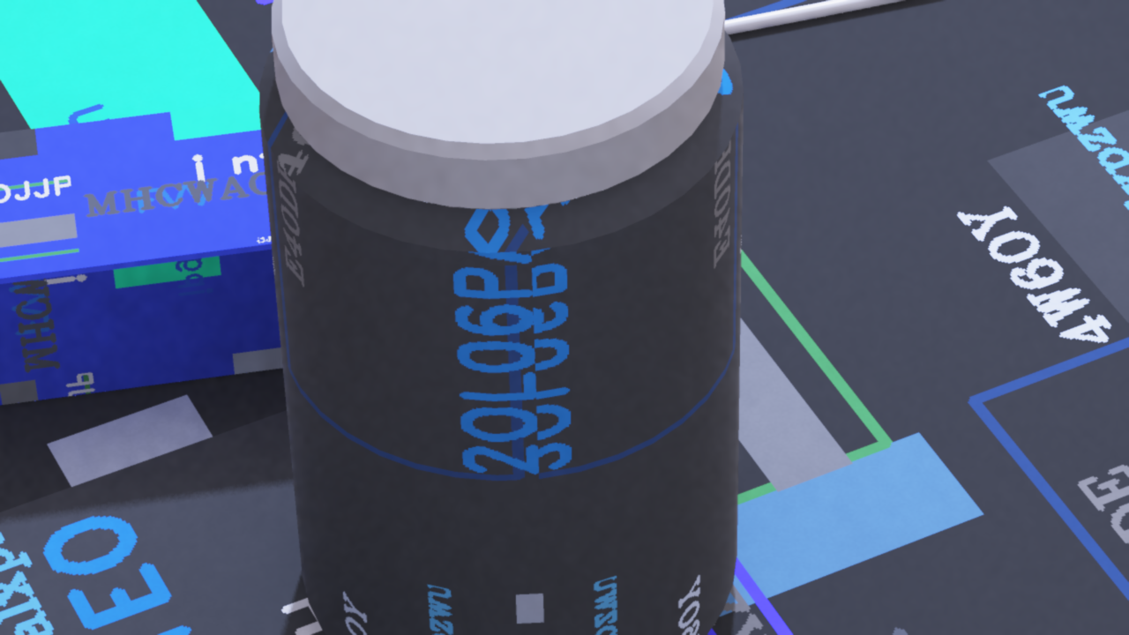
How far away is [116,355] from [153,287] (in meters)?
0.020

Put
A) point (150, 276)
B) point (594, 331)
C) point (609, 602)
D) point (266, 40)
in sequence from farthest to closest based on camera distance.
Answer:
point (266, 40)
point (150, 276)
point (609, 602)
point (594, 331)

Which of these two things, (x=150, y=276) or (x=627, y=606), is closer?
(x=627, y=606)

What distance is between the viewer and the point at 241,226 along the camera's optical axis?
84.3 cm

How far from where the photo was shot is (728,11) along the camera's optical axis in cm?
94.5

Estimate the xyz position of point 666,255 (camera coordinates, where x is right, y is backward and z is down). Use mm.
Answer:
(18, -717, -11)

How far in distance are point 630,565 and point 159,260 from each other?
13.2 centimetres

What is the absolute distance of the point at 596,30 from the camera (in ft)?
2.336

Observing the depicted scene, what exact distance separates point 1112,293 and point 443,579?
0.615 ft

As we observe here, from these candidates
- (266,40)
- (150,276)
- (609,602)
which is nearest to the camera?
(609,602)

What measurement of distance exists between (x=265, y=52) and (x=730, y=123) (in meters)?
0.237

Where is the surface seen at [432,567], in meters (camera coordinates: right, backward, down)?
(-0.024, -0.759, 0.046)

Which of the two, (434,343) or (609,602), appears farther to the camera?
(609,602)

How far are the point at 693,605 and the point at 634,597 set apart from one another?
20 millimetres

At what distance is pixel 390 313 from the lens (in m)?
0.717

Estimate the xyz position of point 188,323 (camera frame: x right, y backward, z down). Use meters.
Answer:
(-0.078, -0.849, 0.001)

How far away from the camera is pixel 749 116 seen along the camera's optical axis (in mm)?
918

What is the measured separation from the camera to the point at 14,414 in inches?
33.65

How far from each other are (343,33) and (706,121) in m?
0.065

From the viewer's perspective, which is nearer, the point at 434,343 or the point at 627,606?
the point at 434,343

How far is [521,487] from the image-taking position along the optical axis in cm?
74.1

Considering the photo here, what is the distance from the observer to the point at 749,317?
34.31 inches

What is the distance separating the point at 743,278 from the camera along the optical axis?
2.888 ft
